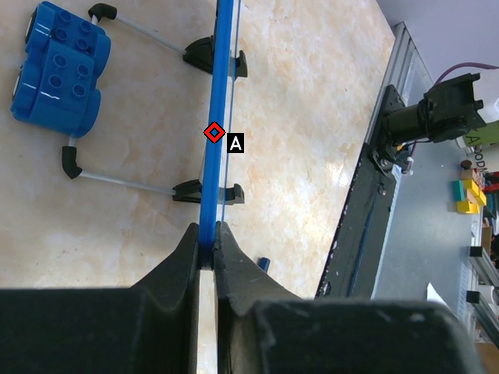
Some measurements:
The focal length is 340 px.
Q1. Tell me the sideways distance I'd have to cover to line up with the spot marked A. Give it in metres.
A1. 0.002 meters to the right

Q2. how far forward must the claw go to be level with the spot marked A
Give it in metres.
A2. About 0.013 meters

